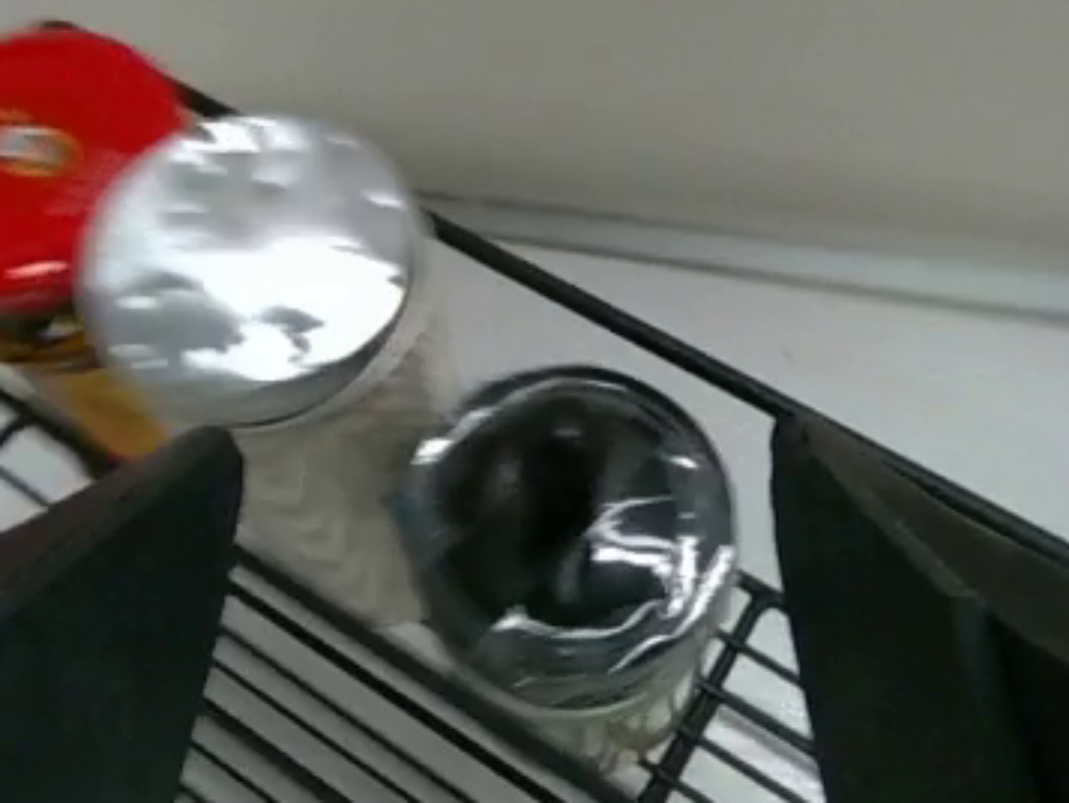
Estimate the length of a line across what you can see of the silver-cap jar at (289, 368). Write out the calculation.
Real size ≈ 5.8 cm
Endpoints: (115, 368), (444, 368)
Apparent size = 444 - 115 = 329 px
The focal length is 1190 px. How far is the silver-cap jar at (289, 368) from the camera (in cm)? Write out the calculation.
Distance = focal length · real size / apparent size = 1190 · 5.8 / 329 = 21.0 cm
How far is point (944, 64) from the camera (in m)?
0.45
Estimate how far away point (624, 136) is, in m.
0.52
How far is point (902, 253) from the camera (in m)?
0.53
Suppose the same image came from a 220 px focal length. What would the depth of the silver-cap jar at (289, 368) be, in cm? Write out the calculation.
Distance = focal length · real size / apparent size = 220 · 5.8 / 329 = 3.9 cm
